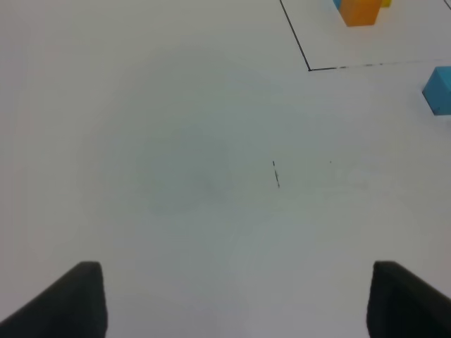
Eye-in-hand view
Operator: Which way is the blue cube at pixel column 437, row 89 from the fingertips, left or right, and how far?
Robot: 9.2 inches right or so.
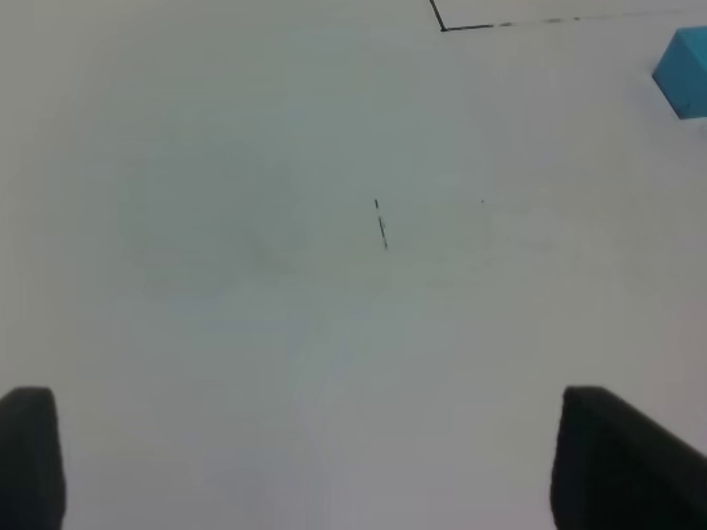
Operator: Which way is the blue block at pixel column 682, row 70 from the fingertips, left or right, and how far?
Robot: 9.2 inches right or so.
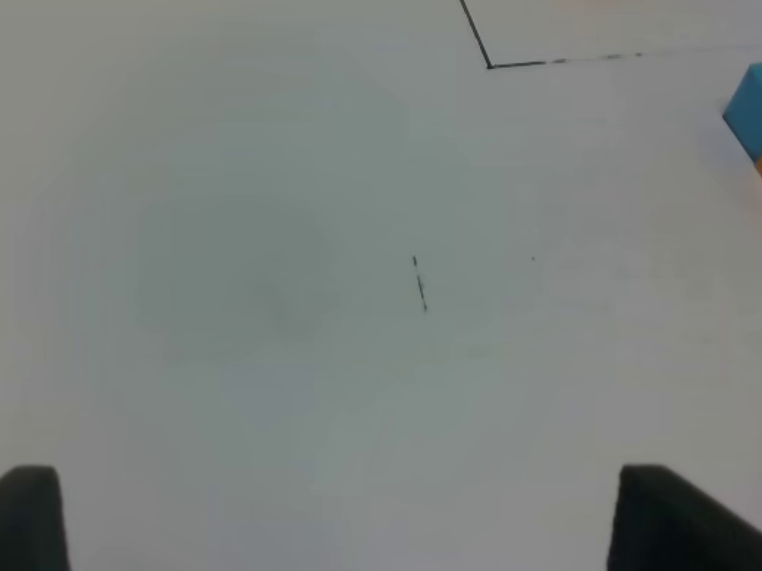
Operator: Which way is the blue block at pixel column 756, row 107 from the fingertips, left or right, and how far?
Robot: 9.2 inches right or so.
